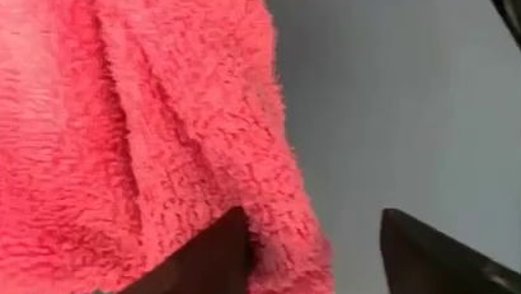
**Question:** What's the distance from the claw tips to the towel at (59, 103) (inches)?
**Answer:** 3.1 inches.

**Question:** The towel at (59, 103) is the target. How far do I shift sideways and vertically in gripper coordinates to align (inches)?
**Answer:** Left 2.7 inches / up 1.2 inches.

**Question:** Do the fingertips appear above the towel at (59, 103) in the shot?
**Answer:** No.

